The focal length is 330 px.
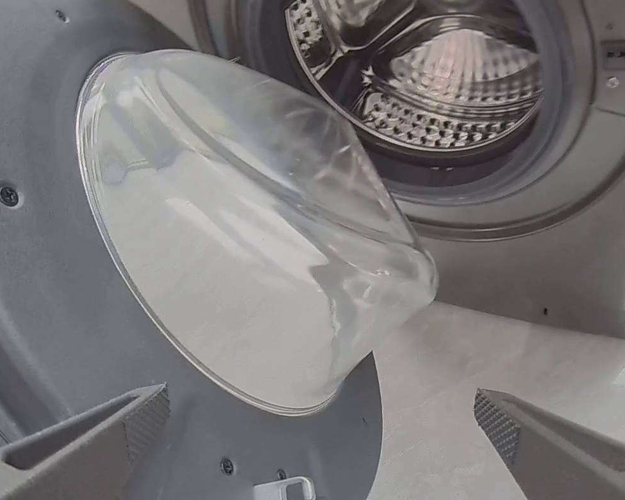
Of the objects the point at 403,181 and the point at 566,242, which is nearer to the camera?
the point at 566,242

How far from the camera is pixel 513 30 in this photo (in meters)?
0.38

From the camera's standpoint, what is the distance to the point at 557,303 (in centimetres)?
40.3

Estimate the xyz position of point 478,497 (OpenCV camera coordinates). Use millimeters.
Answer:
(240, 368, 391)

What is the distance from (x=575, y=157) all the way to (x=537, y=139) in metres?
0.04

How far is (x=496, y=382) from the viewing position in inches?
18.95

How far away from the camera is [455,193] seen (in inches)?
13.68

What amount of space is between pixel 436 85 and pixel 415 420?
57.2 cm

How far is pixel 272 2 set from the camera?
0.26 m

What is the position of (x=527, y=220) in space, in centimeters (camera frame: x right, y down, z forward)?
(23.1, -2.9, 31.7)

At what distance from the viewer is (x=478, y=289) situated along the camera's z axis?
1.594ft

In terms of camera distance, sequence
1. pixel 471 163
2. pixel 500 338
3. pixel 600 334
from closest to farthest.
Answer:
1. pixel 471 163
2. pixel 600 334
3. pixel 500 338

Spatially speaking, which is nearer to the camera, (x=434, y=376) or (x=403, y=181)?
(x=403, y=181)

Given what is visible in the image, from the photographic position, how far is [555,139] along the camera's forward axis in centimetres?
22.6

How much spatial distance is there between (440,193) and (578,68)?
204 millimetres

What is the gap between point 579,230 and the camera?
0.920 ft

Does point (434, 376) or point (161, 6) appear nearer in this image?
point (161, 6)

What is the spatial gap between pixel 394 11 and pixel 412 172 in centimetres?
29.9

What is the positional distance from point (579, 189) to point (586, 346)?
1.109ft

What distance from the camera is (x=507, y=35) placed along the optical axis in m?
0.40

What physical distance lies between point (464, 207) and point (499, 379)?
0.32 m

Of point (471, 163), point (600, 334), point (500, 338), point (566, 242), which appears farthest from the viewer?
point (500, 338)

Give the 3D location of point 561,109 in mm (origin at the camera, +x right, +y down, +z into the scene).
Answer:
(192, -105, 203)
